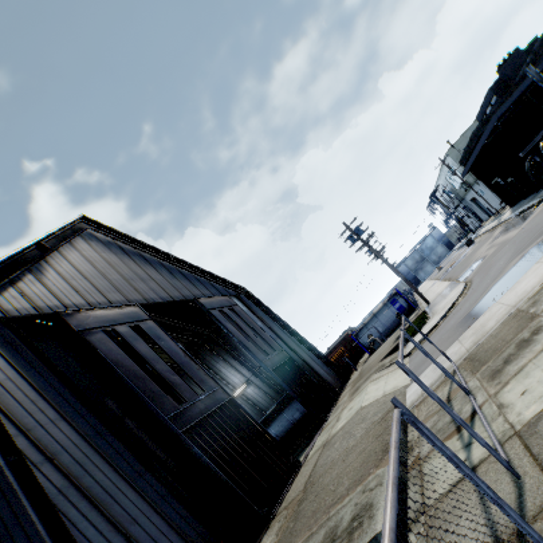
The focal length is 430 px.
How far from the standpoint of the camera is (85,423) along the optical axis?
1283 cm

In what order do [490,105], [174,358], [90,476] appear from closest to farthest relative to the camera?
[90,476] < [174,358] < [490,105]

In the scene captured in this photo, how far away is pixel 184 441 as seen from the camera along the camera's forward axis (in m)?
14.6

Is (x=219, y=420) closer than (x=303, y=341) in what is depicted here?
Yes

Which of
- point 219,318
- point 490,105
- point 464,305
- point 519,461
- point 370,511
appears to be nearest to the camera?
point 519,461

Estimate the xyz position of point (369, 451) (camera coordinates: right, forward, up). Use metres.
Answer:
(2.52, 10.31, -4.65)

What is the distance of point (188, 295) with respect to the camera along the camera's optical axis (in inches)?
1028

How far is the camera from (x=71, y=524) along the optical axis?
32.5 ft

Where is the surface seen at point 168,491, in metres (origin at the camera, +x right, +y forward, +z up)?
(-3.04, 12.49, -6.60)

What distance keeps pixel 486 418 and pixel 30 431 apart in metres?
11.1

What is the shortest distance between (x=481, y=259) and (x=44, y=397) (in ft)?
92.5

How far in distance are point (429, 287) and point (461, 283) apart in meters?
24.4

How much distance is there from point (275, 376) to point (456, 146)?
42478 mm

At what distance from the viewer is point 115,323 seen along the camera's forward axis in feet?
58.9

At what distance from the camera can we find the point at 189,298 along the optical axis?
85.0 feet

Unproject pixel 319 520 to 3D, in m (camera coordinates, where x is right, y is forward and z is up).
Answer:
(1.09, 9.05, -5.71)

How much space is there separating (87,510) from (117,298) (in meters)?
11.1

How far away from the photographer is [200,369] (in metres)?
19.4

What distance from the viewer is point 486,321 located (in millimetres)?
13273

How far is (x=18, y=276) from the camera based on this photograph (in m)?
16.9

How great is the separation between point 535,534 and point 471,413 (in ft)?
17.1

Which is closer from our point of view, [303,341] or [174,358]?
[174,358]

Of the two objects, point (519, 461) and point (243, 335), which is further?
point (243, 335)
